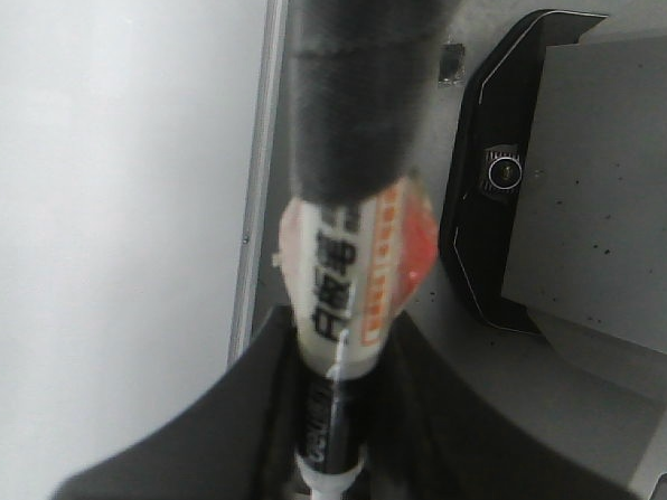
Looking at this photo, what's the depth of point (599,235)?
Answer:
approximately 24.7 inches
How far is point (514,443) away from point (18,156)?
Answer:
approximately 10.1 inches
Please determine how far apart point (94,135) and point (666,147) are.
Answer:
approximately 20.6 inches
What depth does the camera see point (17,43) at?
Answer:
approximately 9.6 inches
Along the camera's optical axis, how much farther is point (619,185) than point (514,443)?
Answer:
approximately 20.8 inches
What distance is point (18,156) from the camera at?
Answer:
approximately 10.1 inches
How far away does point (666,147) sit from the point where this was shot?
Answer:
approximately 21.3 inches
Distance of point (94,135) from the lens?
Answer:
approximately 11.1 inches
